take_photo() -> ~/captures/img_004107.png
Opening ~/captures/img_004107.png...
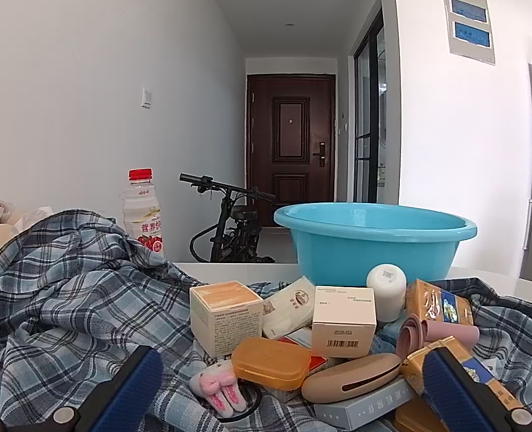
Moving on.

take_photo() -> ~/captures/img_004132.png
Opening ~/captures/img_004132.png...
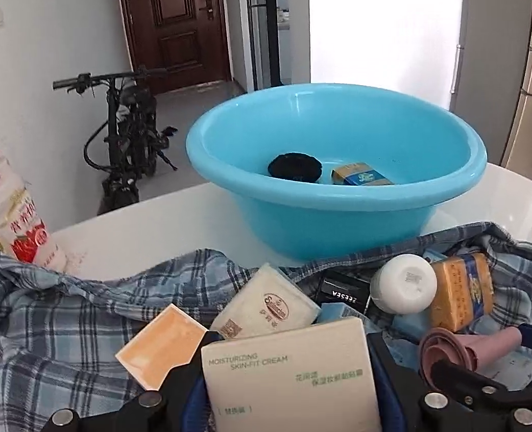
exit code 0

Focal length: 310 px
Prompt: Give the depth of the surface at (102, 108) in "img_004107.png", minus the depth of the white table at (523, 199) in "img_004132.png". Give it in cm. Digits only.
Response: 63.1

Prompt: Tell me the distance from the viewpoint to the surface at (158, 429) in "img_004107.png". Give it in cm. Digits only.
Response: 18.5

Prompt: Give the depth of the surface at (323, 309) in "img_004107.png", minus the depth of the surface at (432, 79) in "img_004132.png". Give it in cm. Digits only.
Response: -129.9

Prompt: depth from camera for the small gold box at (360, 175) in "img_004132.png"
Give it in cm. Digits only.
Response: 38.8

